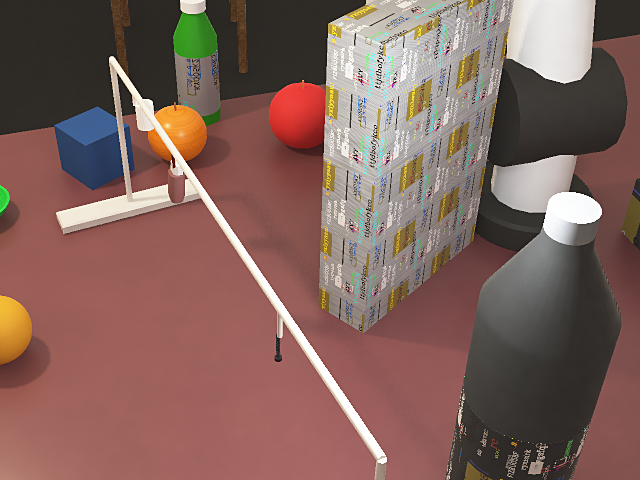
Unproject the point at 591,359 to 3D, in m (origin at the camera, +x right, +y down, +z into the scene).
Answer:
(0.161, 0.071, 0.535)

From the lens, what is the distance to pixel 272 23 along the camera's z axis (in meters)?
3.220

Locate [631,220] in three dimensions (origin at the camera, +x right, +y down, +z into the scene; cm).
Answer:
(34.0, -2.1, 98.6)

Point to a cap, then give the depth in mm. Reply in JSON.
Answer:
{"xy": [142, 118], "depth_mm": 863}

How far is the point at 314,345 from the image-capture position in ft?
2.814

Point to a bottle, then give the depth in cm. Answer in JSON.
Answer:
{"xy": [197, 62], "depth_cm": 110.1}

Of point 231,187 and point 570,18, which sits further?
point 231,187

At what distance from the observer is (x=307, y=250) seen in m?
0.968

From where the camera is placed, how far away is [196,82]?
1118mm

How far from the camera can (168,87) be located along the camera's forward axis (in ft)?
9.325

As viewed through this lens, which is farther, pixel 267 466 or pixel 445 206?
pixel 445 206

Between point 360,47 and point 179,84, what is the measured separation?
482 mm

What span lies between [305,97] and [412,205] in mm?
297

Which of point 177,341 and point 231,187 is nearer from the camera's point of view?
point 177,341

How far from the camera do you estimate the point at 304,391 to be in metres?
0.812

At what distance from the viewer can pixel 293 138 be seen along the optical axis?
3.565 feet

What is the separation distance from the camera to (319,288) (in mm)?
884

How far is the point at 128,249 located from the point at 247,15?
96.34 inches

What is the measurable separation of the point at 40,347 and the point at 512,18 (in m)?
0.556
